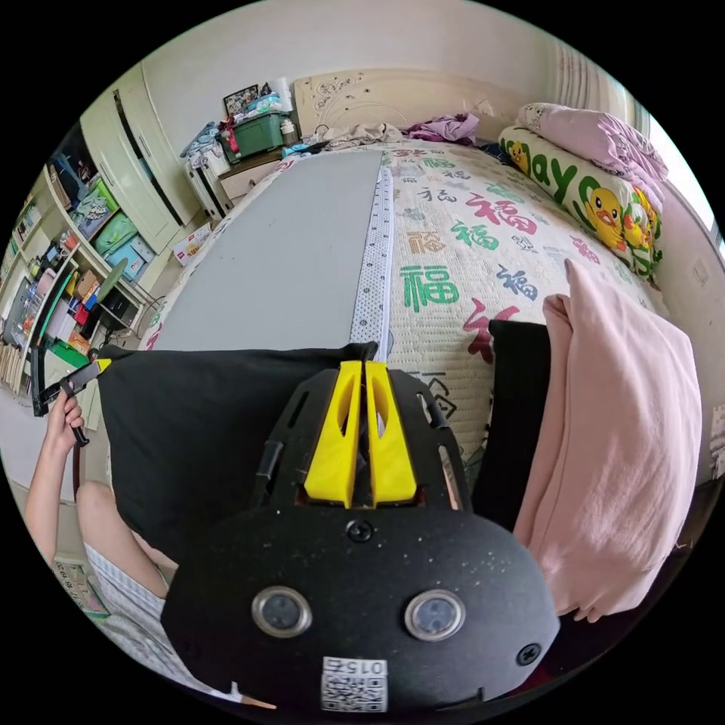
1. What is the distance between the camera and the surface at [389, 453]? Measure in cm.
Around 6.9cm.
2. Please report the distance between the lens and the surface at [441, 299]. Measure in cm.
Around 31.1cm.
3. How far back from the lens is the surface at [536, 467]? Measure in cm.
Around 13.8cm.
